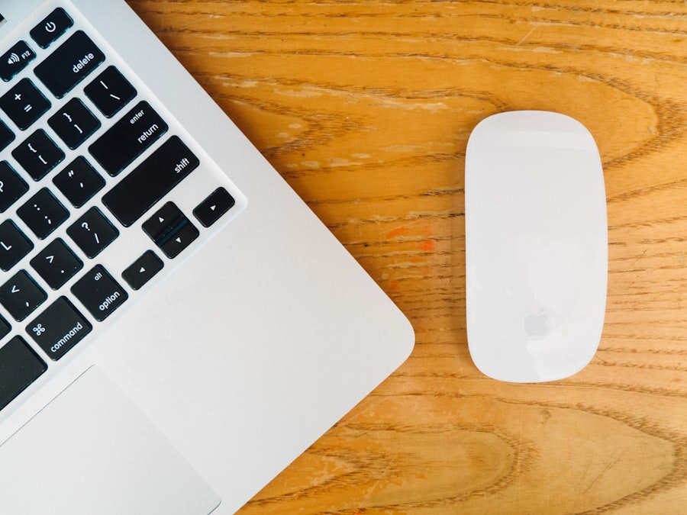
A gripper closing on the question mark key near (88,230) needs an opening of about 0.7 inches.
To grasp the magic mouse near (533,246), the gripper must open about 2.3 inches.
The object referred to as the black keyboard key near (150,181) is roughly 1.6 inches long.
